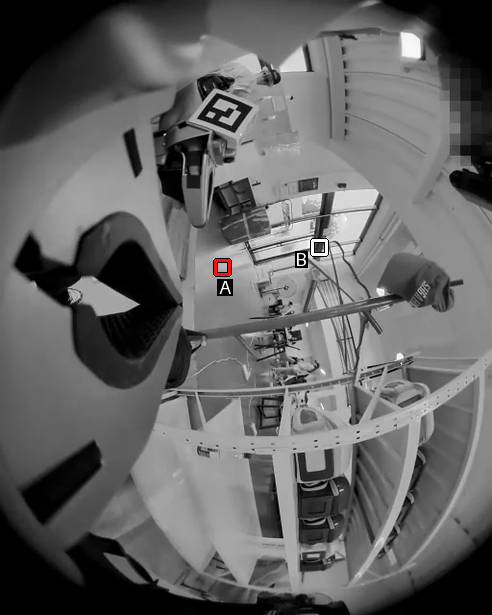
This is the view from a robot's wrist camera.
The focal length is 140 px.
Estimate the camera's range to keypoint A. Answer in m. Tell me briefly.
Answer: Keypoint A sits about 2.18 metres away.
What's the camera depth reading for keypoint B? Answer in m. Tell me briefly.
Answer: 4.82 metres.
